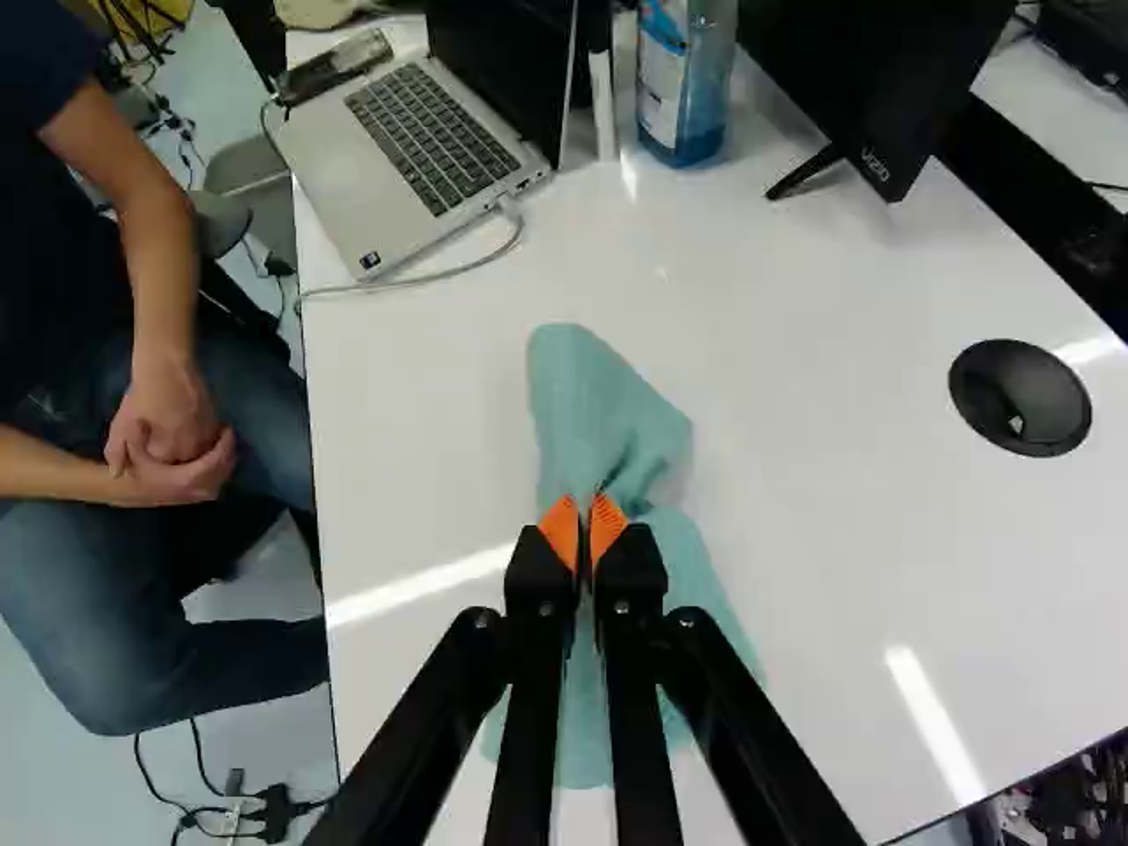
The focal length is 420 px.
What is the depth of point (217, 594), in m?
1.12
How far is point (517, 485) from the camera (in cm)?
30.4
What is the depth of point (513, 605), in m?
0.13
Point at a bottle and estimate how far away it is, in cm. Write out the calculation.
Pixel: (682, 85)
Opposite edges: (637, 81), (729, 85)
Apparent size = sqrt((729 - 637)**2 + (85 - 81)**2) = 92 px
Physical size ~ 8.0 cm
Depth = focal length * physical size / apparent size = 420 * 8.0 / 92 = 36.5 cm
